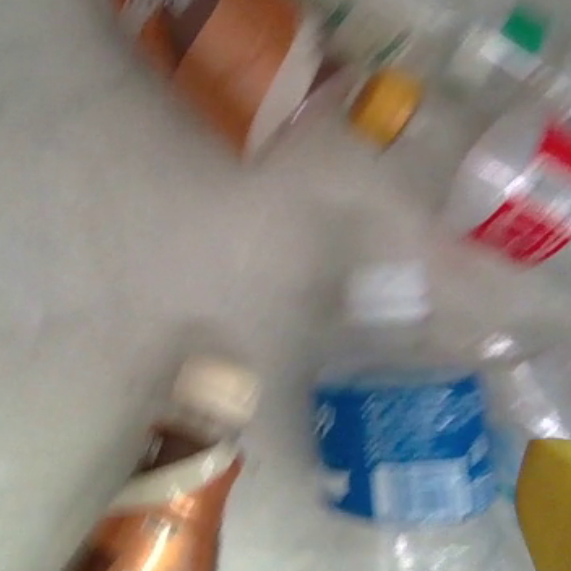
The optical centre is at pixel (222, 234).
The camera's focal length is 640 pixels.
<question>Taking the point where the gripper's fingers meet when closed as the origin, give the x, y, z location of the red-and-white label in cm along the camera axes, x right, y up, z backward.</question>
<answer>(12.3, 4.5, -14.6)</answer>
<question>Suppose the camera sits at the origin with axes x right, y up, z backward. Where, in cm, is the brown Nescafe bottle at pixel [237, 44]?</question>
<answer>(0.5, 6.5, -21.9)</answer>
